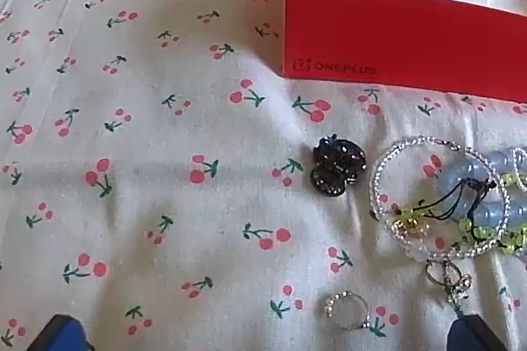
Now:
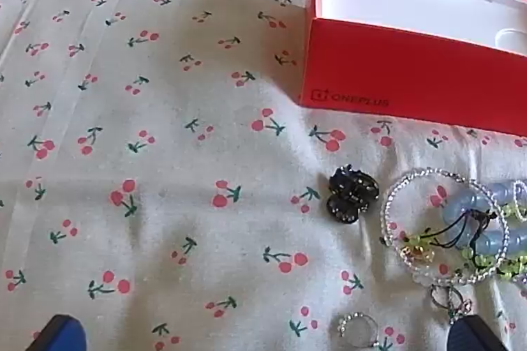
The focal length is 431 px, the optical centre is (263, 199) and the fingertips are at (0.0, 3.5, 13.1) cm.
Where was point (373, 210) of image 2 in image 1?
[361, 181]
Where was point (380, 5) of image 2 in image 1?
out of view
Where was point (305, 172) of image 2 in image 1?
[287, 143]
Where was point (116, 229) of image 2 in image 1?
[91, 211]
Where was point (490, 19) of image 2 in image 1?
out of view
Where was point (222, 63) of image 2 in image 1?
[200, 38]
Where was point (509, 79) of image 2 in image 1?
[504, 40]
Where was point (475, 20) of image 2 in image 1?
out of view
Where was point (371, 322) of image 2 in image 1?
[361, 302]
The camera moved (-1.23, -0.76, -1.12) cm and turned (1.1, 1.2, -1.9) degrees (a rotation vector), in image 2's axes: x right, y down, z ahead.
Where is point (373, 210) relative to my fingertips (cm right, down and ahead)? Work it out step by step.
Same point in image 1: (361, 181)
Lens distortion: small
Without the rotation = (361, 181) rotated by (-1.1, -1.2, 1.9) degrees = (352, 192)
Disparity in x = 352 − 373 = -21 px
Pixels from centre = 352 − 263 = 89 px
Depth = (focal length × move right − pixels from centre × move ahead) ÷ disparity = (431 × (-1.23) − 89 × (-1.12)) ÷ (-21) = (-530.13 − (-99.68)) ÷ (-21) = -430.45 ÷ (-21) = 20.5 cm
Right of the camera = (x − centre x) × depth ÷ focal length = (373 − 263) × 20.5 ÷ 431 = 5.2 cm
Down from the camera = (y − centre y) × depth ÷ focal length = (210 − 199) × 20.5 ÷ 431 = 0.5 cm
Offset = (right, down, depth) − fingertips = (5.2, 0.5, 20.5) − (0.0, 3.5, 13.1) = (5.2, -3.0, 7.4) cm
Between the fingers? no
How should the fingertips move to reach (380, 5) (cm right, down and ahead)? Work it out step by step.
Same point in image 1: out of view, so can't triangulate
Depth ≈ 21.5 cm
Right of the camera ≈ 6.5 cm
Down from the camera ≈ -10.7 cm
Offset = (right, down, depth) − fingertips = (6.5, -10.7, 21.5) − (0.0, 3.5, 13.1) = (6.5, -14.2, 8.4) cm
Between the fingers? no
